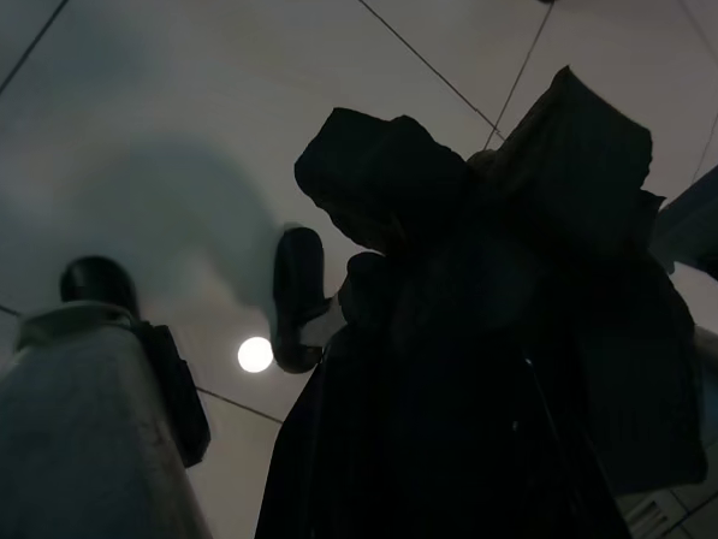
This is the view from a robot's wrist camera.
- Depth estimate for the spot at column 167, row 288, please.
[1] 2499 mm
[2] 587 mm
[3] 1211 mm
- [2] 587 mm
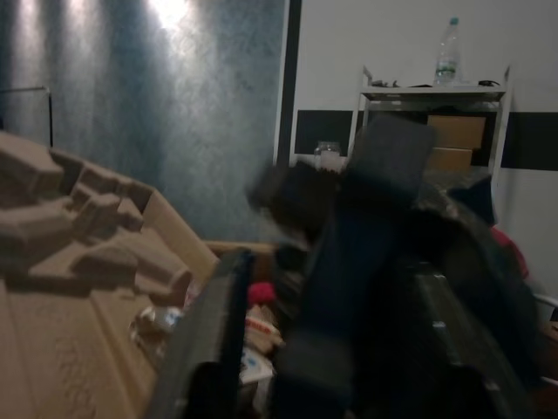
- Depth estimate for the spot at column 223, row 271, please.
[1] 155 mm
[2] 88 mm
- [2] 88 mm
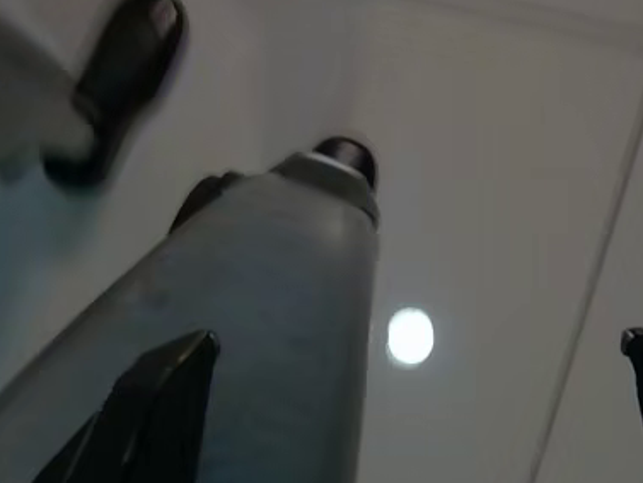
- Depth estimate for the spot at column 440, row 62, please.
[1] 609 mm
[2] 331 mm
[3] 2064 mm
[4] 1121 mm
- [1] 609 mm
